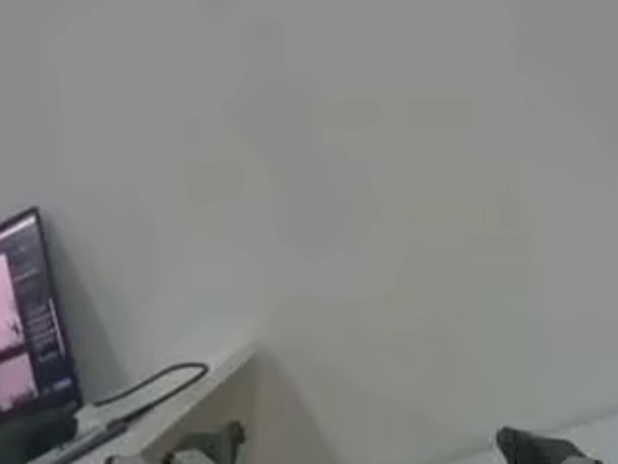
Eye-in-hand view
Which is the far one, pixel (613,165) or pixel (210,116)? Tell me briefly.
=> Between pixel (613,165) and pixel (210,116), the object deeper in the scene is pixel (210,116).
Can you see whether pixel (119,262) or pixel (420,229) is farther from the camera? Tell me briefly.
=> Between pixel (420,229) and pixel (119,262), the one that lies farther from the camera is pixel (119,262).
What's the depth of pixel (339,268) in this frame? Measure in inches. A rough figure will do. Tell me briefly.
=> In this image, the depth of pixel (339,268) is roughly 26 inches.
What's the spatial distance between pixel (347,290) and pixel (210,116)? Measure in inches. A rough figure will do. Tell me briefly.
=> The Euclidean distance from pixel (347,290) to pixel (210,116) measures 9 inches.
